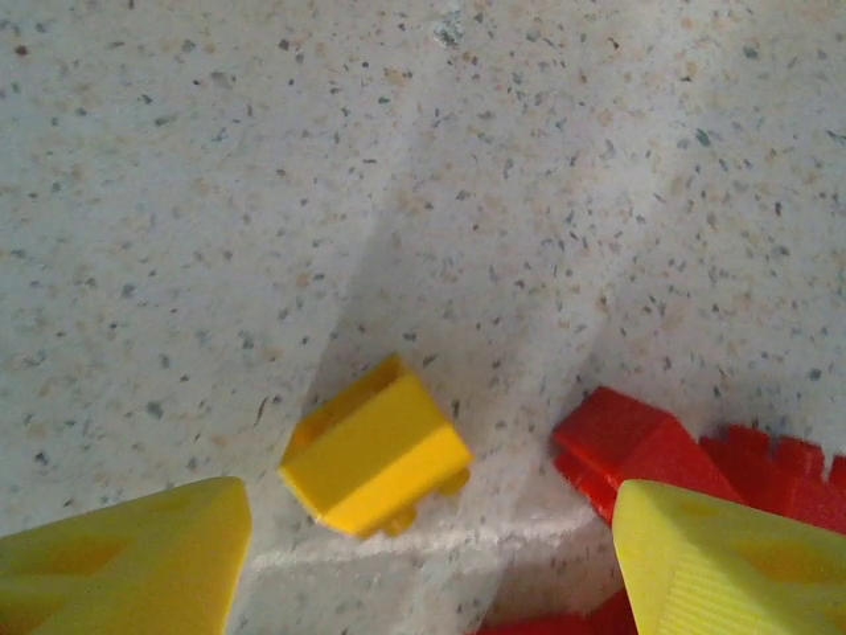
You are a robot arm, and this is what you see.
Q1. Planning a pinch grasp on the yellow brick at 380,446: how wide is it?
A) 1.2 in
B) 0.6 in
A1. A

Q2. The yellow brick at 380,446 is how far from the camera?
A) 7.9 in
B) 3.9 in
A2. B

